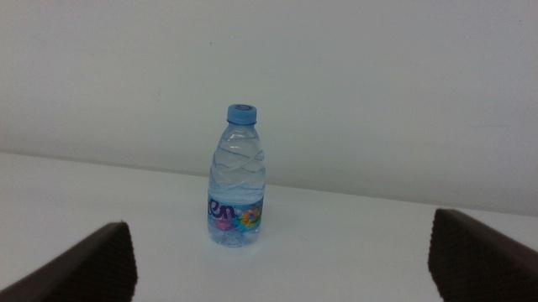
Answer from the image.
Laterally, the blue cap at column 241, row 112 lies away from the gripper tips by 0.034 m left.
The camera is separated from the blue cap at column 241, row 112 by 0.395 m.
